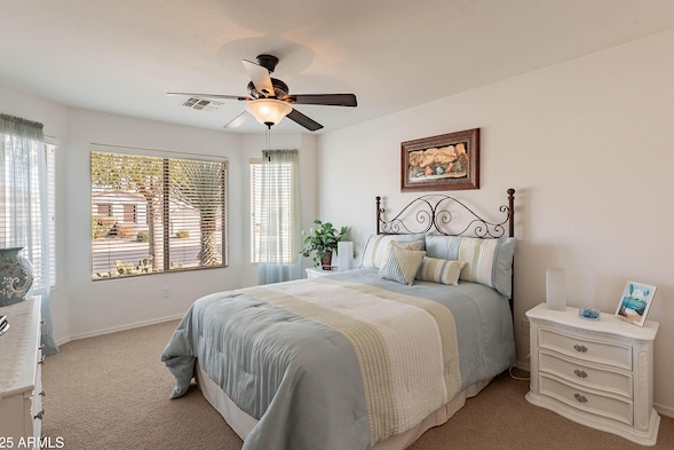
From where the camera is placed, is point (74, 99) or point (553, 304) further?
point (74, 99)

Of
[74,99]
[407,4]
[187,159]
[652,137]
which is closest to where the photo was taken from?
[407,4]

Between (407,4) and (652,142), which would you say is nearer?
(407,4)

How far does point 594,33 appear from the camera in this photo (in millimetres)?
2239

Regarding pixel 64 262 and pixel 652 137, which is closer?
pixel 652 137

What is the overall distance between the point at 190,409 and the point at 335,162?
136 inches

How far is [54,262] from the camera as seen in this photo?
12.6ft

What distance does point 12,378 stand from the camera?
1.36 meters

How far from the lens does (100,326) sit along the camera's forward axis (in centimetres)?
418

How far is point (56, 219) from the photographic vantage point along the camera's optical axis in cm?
385

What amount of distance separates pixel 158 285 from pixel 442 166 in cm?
388

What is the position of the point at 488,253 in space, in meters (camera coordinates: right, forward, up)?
(1.30, 2.87, -0.24)

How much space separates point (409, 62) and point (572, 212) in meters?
1.78

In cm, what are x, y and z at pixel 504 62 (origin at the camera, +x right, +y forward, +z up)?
(135, 267, 131)

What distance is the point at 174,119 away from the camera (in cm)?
441

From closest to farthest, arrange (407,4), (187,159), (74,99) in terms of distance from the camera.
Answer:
(407,4)
(74,99)
(187,159)

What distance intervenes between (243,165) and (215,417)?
144 inches

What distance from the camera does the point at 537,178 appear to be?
2868 millimetres

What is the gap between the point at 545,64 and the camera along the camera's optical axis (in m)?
2.72

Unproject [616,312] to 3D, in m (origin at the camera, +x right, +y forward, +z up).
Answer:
(2.00, 2.38, -0.62)

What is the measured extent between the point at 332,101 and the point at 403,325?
5.24ft

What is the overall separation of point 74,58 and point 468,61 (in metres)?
3.07

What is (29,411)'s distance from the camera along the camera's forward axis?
1.29 meters
